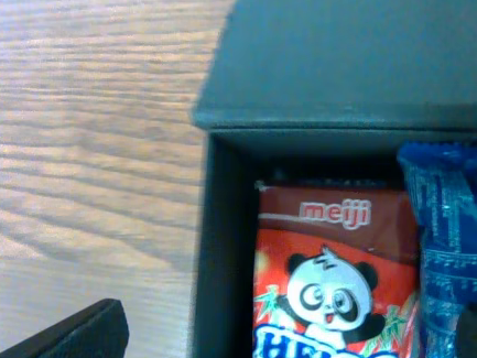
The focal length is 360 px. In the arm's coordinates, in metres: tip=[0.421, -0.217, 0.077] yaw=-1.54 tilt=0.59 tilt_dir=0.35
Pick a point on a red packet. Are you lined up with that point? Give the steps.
Red packet: pixel (335, 278)
Going straight down, the gripper lands at: (301, 301)
Error right in the image ≈ 0.011 m
Error up in the image ≈ 0.009 m
Image right, in the arm's axes = (cos(yaw), sin(yaw)) = (cos(-1.54), sin(-1.54)) = (0.031, -1.000)
Image up, in the arm's axes = (-sin(yaw), cos(yaw)) = (1.000, 0.031)
Move = error right × image right + error up × image up = 0.011 × (0.031, -1.000) + 0.009 × (1.000, 0.031) = (0.009, -0.011) m
Target = tip + move = (0.421, -0.217) + (0.009, -0.011) = (0.430, -0.228) m
Distance to move = √(0.009² + (-0.011)²) = 0.014 m
Lined up (within 0.02 m)? 0.014 < 0.02, so yes
